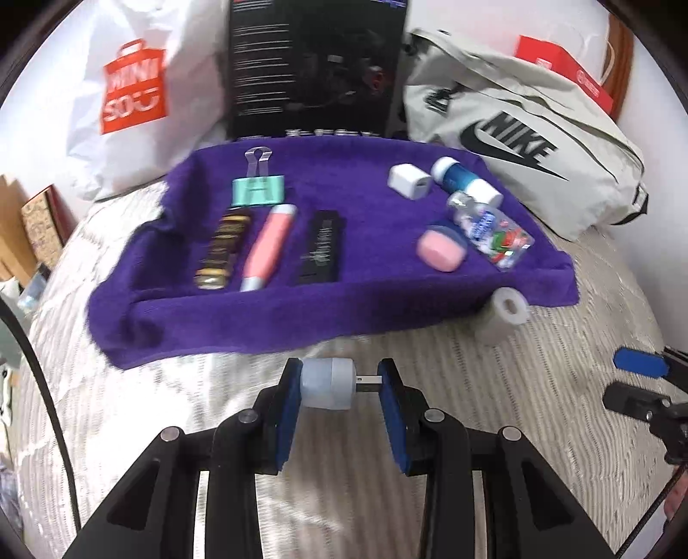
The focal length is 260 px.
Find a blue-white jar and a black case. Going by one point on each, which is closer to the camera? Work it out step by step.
Blue-white jar: at (467, 181), depth ~ 22.4 cm
Black case: at (320, 247), depth ~ 17.4 cm
Compare the depths: 17.4 < 22.4
Closer to the camera: black case
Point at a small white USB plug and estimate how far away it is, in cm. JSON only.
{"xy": [329, 384], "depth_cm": 10.4}
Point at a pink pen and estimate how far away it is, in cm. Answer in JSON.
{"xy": [269, 247], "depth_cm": 17.1}
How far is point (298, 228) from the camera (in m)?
0.197
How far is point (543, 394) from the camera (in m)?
0.137
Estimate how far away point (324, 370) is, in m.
0.107
